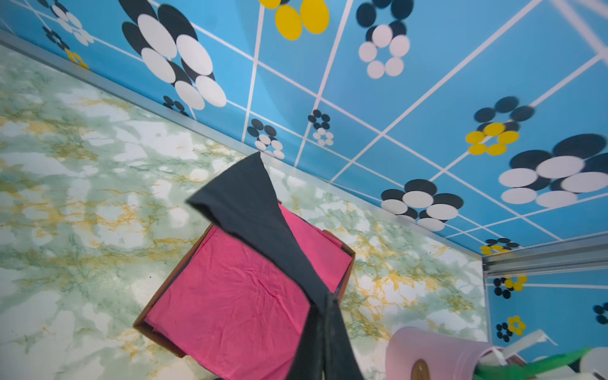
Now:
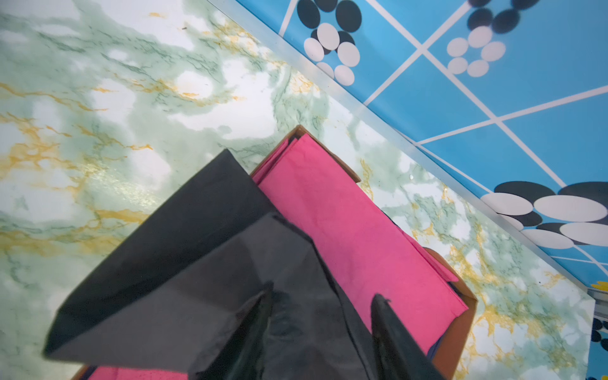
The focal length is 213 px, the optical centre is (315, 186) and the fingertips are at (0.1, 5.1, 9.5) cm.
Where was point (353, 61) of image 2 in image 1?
[280, 147]
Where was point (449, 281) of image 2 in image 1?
[340, 247]
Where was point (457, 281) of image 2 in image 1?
[344, 245]
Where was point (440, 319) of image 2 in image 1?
[339, 269]
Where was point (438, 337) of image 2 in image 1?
[339, 280]
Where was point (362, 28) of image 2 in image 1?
[278, 134]
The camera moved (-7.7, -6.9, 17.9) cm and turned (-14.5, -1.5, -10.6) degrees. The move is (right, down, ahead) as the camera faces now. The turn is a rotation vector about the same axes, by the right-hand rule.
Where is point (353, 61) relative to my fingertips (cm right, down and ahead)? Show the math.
Same point in image 1: (280, 147)
Lens distortion: small
Corrected for the turn = (280, 147) rotated by (14.5, 1.5, 10.6) degrees = (297, 82)
Shift in x = 297 − 353 = -56 px
Pixels from centre = 297 − 315 = -18 px
Depth = (focal length × move right − pixels from centre × move ahead) / shift = (213 × (-7.7) − (-18) × 17.9) / (-56) = (-1640.1 − (-322.2)) / (-56) = -1317.9 / (-56) = 23.5 cm
Right of the camera ≈ 4.1 cm
Down from the camera ≈ -12.8 cm
Offset = (right, down, depth) − fingertips = (4.1, -12.8, 23.5) − (0.1, 5.1, 9.5) = (4.0, -17.9, 14.0) cm
Would closing now pinch that exact spot? no
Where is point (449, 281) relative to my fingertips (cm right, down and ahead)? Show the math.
Same point in image 1: (340, 247)
Lens distortion: small
Corrected for the turn = (340, 247) rotated by (14.5, 1.5, 10.6) degrees = (338, 196)
Shift in x = 338 − 449 = -111 px
Pixels from centre = 338 − 315 = 23 px
Depth = (focal length × move right − pixels from centre × move ahead) / shift = (213 × (-7.7) − 23 × 17.9) / (-111) = (-1640.1 − 411.7) / (-111) = -2051.8 / (-111) = 18.5 cm
Right of the camera ≈ 11.6 cm
Down from the camera ≈ 7.7 cm
Offset = (right, down, depth) − fingertips = (11.6, 7.7, 18.5) − (0.1, 5.1, 9.5) = (11.5, 2.6, 9.0) cm
Would closing now pinch that exact spot? no
